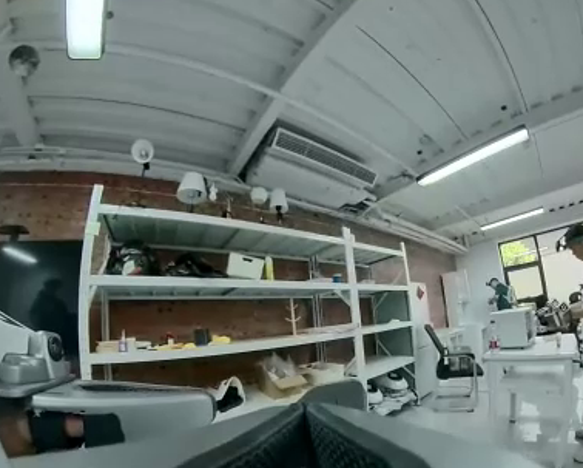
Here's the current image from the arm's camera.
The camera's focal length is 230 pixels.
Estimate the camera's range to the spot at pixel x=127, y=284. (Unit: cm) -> 114.7
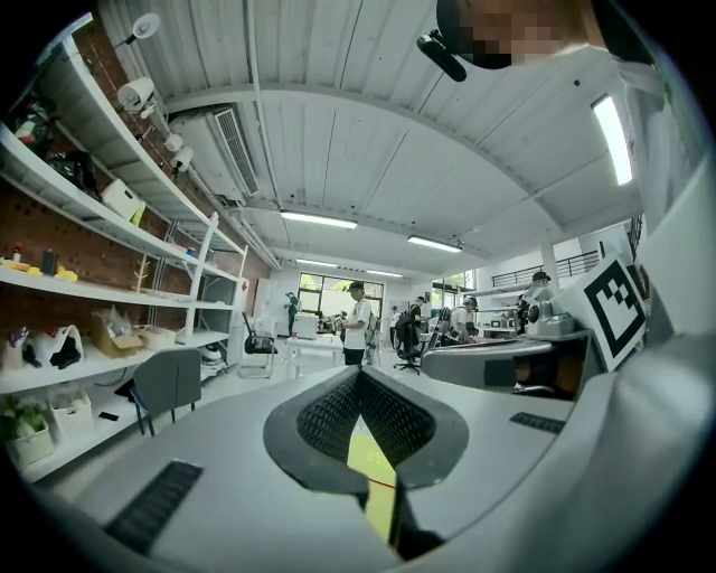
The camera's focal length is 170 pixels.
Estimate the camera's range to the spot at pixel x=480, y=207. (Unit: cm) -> 217.3
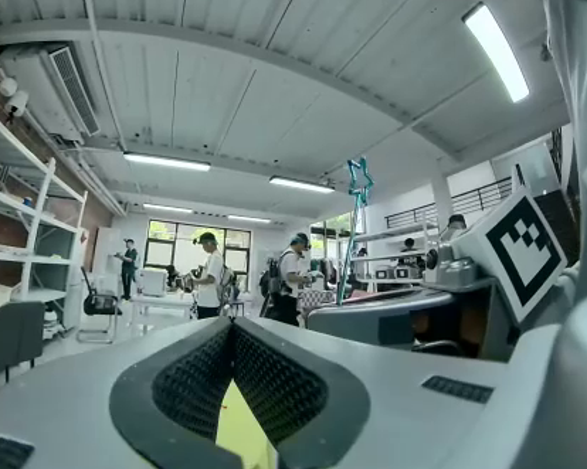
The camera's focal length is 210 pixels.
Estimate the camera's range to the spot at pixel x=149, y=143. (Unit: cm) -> 253.5
